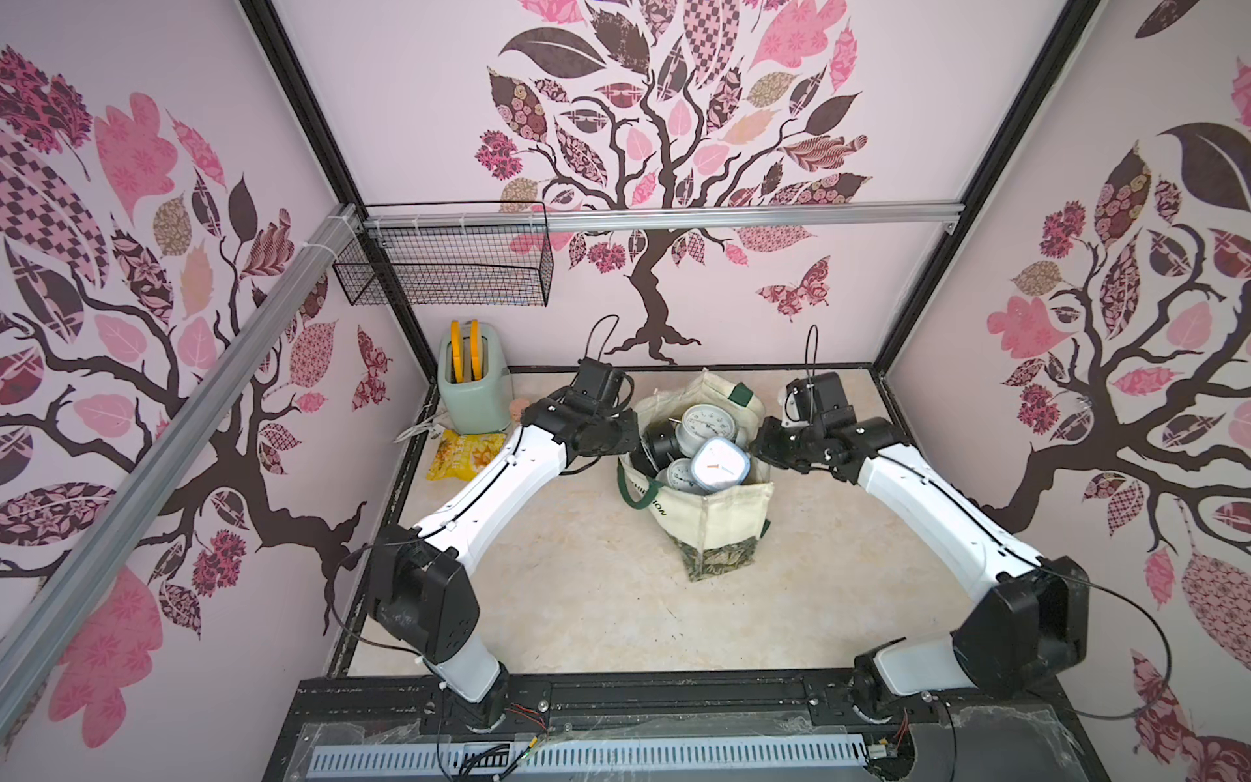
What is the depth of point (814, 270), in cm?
109.0
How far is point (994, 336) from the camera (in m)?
0.89
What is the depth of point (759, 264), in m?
1.07
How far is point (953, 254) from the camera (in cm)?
99.5
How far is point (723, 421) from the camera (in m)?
0.92
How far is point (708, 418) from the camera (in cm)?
92.5
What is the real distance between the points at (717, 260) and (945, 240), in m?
0.47
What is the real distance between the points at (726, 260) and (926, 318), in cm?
49.8
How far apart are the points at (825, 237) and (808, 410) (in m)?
0.55
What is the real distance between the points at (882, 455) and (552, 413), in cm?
39.6
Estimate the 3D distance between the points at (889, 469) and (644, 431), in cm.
48.2
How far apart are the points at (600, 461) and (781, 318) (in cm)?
69.5
